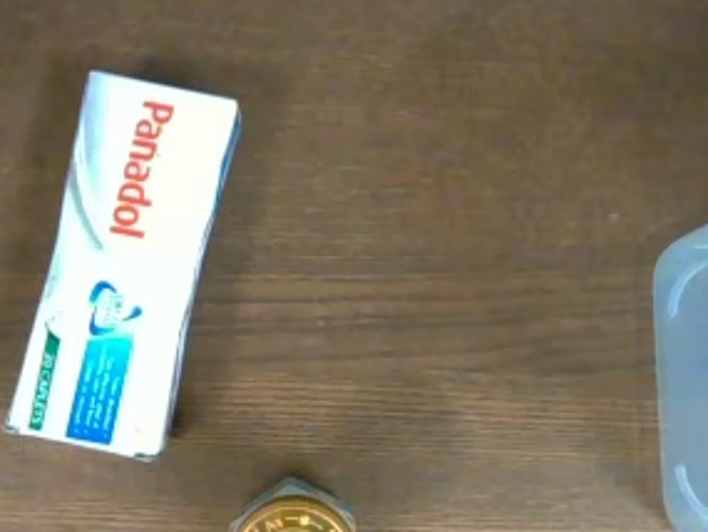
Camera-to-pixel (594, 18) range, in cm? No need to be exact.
Approximately 32 centimeters.

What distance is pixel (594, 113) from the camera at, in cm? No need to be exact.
Approximately 31 centimeters.

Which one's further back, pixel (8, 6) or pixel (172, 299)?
Pixel (8, 6).

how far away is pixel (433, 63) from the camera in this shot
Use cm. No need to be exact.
Approximately 31 centimeters.

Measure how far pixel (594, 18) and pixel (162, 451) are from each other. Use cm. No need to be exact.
Approximately 23 centimeters.

